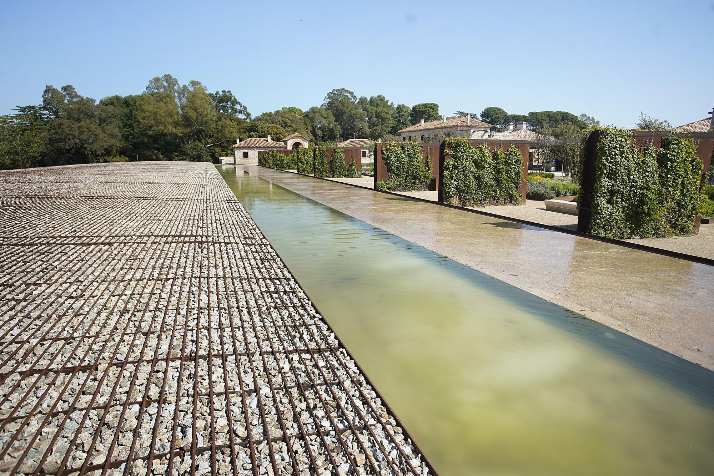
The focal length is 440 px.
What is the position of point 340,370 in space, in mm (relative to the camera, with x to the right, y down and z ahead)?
(-123, 982, 3256)

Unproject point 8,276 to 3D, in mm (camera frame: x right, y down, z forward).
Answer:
(-4124, 458, 5188)

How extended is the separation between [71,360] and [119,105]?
3531 inches

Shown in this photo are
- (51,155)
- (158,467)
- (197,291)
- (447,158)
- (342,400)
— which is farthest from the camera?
(51,155)

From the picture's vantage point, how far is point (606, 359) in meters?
3.59

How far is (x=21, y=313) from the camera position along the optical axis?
162 inches

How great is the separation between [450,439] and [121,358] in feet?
7.99

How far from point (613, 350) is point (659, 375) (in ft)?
1.34

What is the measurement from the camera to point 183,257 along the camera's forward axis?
633 cm

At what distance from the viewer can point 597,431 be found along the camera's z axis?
2.71 meters

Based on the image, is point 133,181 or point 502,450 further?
point 133,181

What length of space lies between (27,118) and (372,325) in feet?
255

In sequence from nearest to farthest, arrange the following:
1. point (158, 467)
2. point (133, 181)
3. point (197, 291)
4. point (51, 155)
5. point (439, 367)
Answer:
point (158, 467), point (439, 367), point (197, 291), point (133, 181), point (51, 155)

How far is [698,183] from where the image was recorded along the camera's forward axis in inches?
323

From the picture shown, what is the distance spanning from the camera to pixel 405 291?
5207mm

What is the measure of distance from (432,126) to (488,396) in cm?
6263

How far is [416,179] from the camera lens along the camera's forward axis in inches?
719

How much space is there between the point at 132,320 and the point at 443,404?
2854 mm

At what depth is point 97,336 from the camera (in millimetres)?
3646

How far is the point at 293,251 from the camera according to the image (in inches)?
287

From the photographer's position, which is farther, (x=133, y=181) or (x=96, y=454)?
(x=133, y=181)

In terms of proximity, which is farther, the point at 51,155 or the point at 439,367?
the point at 51,155

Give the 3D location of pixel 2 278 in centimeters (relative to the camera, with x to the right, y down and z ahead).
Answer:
(-414, 48, 511)
